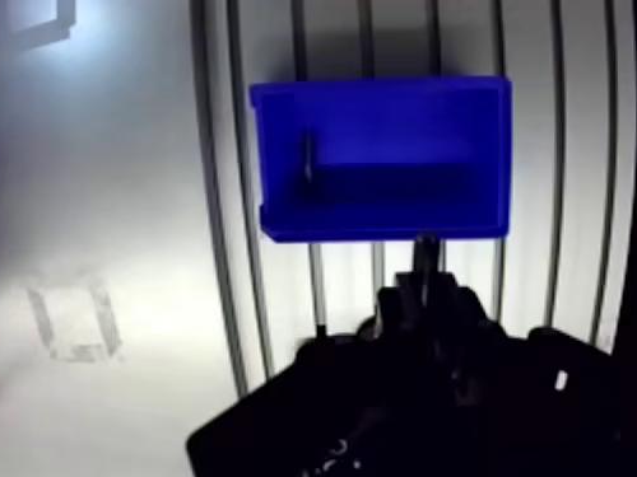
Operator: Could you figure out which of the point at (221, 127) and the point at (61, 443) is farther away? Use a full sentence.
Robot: Between the point at (221, 127) and the point at (61, 443), the more distant from the lens is the point at (61, 443).
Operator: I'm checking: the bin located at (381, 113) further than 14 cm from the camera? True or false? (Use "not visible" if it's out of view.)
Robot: true
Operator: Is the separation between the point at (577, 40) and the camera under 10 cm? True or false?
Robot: false
